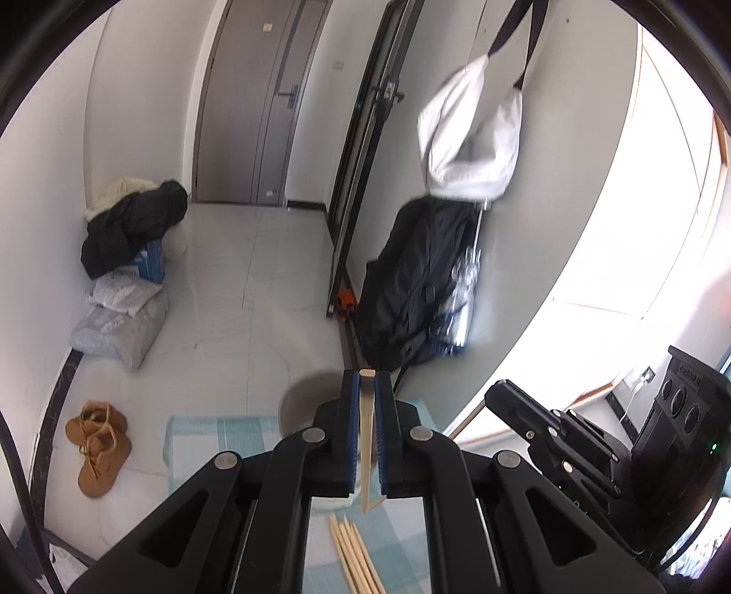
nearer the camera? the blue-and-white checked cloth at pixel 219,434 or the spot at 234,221 the blue-and-white checked cloth at pixel 219,434
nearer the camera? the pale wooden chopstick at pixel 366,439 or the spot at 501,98 the pale wooden chopstick at pixel 366,439
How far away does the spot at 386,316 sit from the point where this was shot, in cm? 60.6 centimetres
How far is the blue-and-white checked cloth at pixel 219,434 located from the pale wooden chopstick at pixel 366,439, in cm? 35.0 centimetres
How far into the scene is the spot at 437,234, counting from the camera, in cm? 50.7 centimetres
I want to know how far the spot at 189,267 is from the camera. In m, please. 1.319 metres
